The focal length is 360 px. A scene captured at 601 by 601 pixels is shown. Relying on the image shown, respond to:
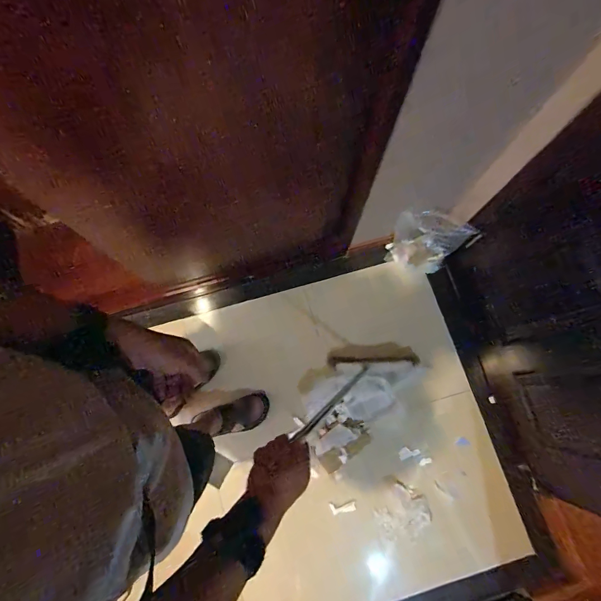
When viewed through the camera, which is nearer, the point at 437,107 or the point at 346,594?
the point at 437,107

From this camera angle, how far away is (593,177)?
99.8 centimetres

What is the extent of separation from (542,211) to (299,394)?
100.2cm

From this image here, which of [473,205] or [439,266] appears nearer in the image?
[473,205]

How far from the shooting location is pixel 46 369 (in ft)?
1.228

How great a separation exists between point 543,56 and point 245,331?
1198 mm

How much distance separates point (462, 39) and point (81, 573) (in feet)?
3.703

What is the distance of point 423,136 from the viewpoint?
104.4 cm

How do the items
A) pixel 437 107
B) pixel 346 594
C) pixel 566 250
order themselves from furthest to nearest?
pixel 346 594 > pixel 566 250 > pixel 437 107

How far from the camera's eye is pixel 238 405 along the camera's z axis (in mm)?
1336

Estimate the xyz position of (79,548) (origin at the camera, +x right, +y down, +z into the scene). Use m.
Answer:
(-0.210, 0.236, 0.341)

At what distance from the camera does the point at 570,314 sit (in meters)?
1.068

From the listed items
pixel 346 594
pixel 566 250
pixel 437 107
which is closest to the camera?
pixel 437 107

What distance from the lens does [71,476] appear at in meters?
0.368

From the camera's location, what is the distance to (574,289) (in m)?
1.064

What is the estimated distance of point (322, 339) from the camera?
1.431 meters

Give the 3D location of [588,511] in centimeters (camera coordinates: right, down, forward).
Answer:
(78.5, 57.5, 97.6)

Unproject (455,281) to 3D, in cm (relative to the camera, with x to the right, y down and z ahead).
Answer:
(56.6, -7.0, 130.9)

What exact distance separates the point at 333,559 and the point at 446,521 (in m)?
0.403

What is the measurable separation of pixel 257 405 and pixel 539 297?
1022 millimetres

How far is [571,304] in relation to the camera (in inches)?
42.04

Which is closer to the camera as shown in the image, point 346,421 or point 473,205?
point 473,205

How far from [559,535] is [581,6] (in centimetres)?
126.5
